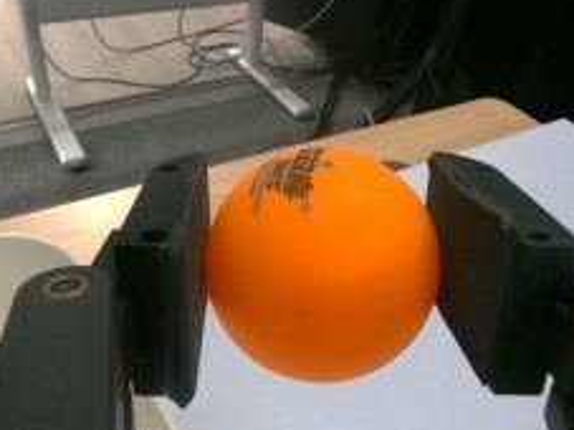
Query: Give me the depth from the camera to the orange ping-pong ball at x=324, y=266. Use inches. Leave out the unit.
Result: 3.6
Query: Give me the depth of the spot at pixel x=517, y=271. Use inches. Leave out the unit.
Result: 3.2
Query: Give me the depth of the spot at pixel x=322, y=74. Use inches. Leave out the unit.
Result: 88.5
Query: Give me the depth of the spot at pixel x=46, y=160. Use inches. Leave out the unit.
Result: 62.3
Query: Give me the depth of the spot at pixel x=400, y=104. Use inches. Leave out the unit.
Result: 66.9
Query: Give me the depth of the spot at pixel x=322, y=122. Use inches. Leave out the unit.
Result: 75.3
